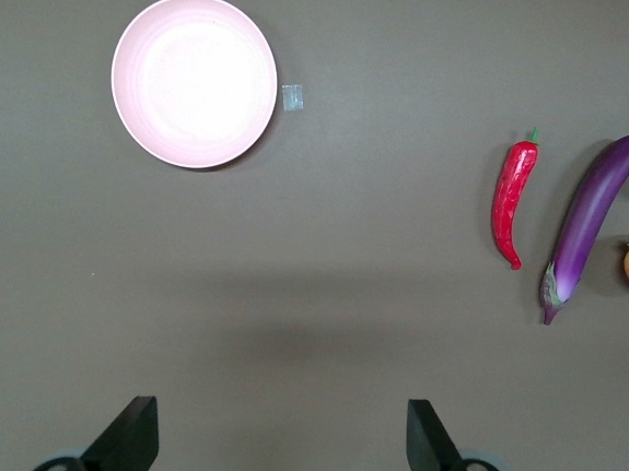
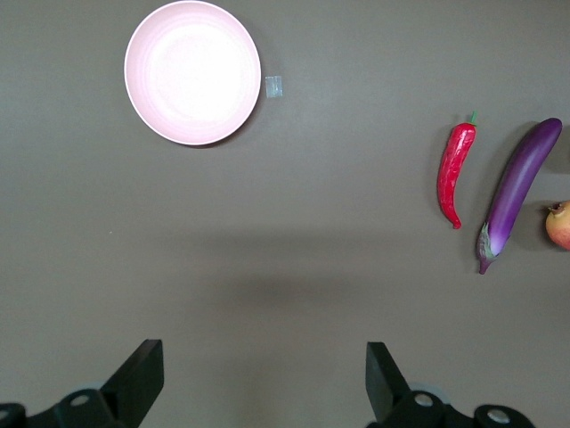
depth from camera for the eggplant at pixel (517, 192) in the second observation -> 49.9 cm
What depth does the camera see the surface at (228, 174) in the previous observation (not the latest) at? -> 53.4 cm
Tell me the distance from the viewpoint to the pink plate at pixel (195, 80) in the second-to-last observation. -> 51.4 cm
